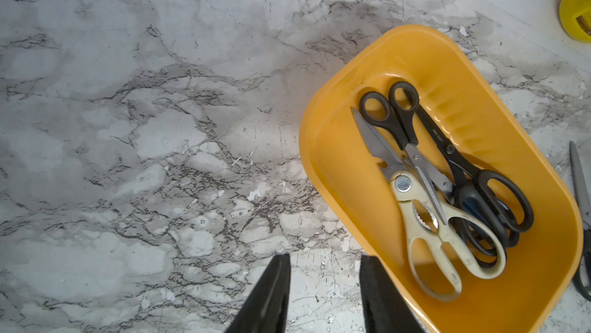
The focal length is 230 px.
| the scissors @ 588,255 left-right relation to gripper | right |
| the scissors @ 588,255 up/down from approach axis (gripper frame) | 13.6cm down |
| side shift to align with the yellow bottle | 29.8cm to the right |
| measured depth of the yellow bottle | 25.6cm |
